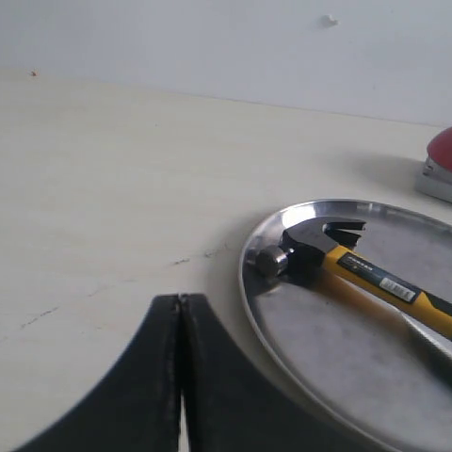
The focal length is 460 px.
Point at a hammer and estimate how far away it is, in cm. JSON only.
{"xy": [319, 242], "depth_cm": 36.0}
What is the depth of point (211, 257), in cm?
37.1
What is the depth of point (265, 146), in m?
0.550
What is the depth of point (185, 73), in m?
0.639
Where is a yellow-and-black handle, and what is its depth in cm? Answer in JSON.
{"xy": [444, 317], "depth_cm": 28.6}
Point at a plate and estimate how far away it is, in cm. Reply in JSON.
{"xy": [344, 346], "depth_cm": 31.0}
